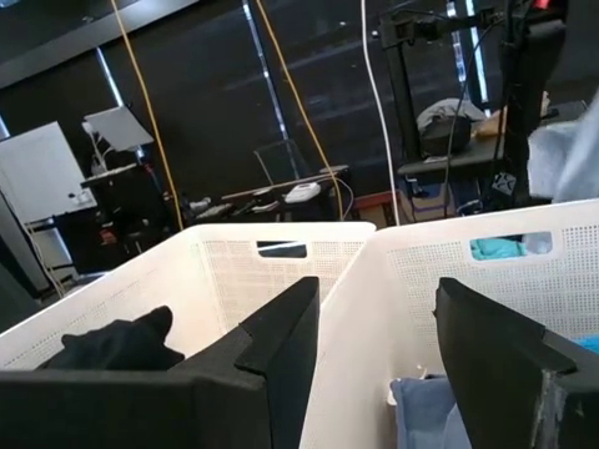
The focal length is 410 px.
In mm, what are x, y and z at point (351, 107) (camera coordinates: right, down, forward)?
(410, -911, 3143)

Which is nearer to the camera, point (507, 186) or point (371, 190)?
point (507, 186)

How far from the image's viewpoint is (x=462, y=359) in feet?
0.27

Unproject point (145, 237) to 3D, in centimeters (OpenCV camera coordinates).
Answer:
(-93.1, 8.1, 253.1)

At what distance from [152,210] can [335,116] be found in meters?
1.57

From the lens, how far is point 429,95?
9.395 ft

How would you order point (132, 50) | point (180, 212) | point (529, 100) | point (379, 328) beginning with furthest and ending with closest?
point (132, 50) > point (180, 212) > point (529, 100) > point (379, 328)

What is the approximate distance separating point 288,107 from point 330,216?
1326 mm

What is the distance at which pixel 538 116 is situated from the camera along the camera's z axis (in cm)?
58.4

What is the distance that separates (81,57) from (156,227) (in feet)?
6.96

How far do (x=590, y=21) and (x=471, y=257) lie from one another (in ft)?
9.46

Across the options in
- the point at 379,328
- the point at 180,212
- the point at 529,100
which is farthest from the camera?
the point at 180,212

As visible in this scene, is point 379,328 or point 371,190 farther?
point 371,190

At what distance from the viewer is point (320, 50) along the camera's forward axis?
3.09 m

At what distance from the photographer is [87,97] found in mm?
3710

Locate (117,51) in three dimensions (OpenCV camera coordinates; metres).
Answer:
(-1.527, -1.461, 3.530)

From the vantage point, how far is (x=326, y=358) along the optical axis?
0.32 meters

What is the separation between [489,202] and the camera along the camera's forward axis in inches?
26.49

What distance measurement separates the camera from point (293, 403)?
0.249 ft

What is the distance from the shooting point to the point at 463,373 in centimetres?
8.2

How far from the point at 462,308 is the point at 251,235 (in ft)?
1.77

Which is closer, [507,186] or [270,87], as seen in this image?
[507,186]

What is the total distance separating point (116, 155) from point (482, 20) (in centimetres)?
326.8
